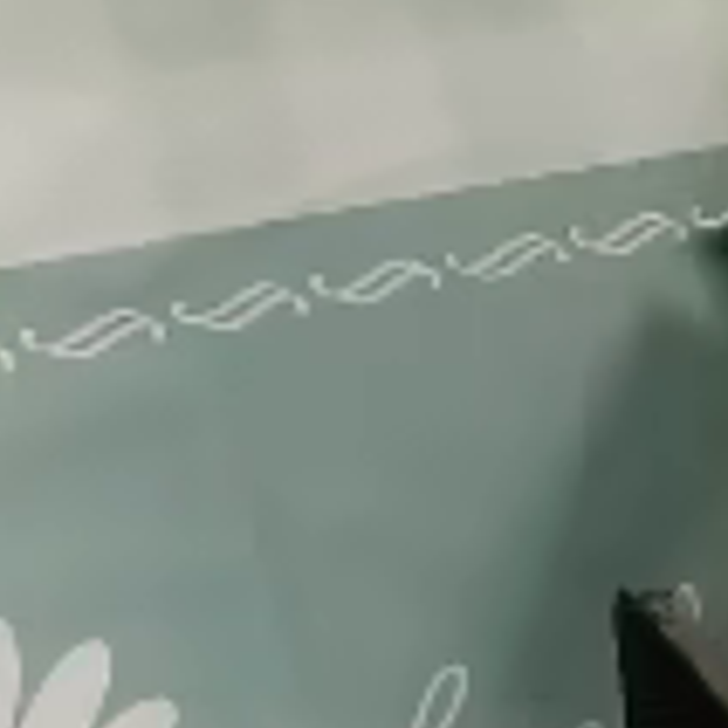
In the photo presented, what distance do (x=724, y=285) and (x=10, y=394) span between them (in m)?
0.18

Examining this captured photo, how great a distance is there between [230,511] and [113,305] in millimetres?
53

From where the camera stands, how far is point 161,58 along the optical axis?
384mm

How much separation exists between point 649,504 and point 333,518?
3.21 inches

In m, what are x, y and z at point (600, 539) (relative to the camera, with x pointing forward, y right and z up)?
(0.399, 0.057, -0.042)

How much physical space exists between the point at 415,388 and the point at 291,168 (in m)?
0.06

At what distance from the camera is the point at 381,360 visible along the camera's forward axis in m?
0.39

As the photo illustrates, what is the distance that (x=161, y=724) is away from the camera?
1.165ft

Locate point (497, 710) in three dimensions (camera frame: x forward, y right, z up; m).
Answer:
(0.382, 0.031, -0.080)

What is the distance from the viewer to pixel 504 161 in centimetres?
40.9

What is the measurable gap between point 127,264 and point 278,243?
0.119ft

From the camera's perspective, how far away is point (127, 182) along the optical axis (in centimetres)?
37.5

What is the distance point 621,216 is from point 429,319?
60 mm

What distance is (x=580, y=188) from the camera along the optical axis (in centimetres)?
41.5

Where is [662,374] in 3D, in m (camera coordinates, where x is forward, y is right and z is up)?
(0.413, 0.074, -0.003)

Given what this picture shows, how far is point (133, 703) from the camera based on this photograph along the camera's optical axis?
35.4 cm

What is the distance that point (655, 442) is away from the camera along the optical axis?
0.41m

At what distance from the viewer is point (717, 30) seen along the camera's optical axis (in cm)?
43.6
